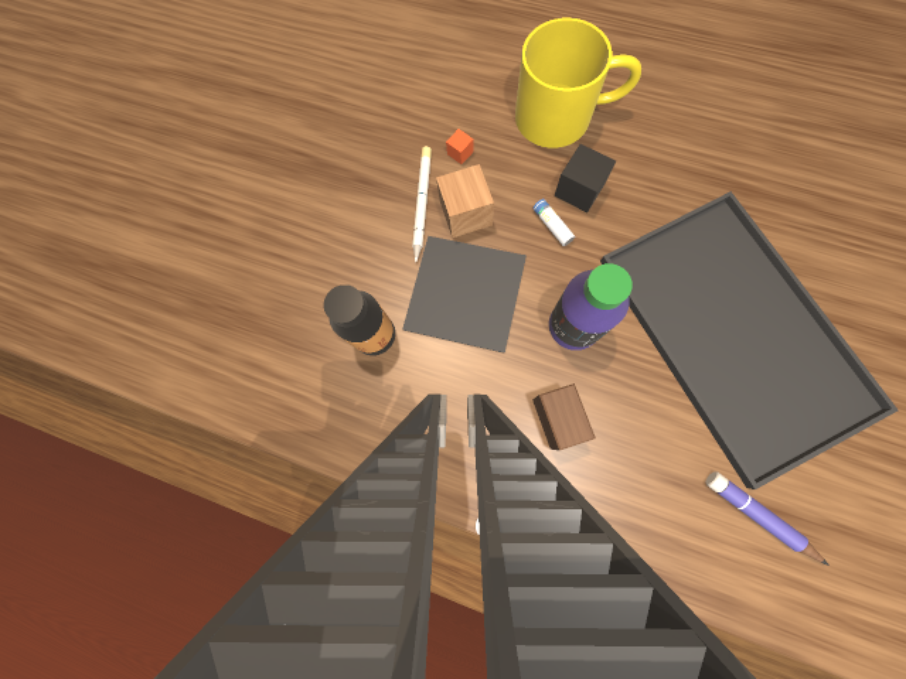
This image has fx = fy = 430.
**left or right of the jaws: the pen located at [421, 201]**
left

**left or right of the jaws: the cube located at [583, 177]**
right

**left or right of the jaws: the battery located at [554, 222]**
right

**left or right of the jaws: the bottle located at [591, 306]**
right

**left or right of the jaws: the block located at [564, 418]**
right

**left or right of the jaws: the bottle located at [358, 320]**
left

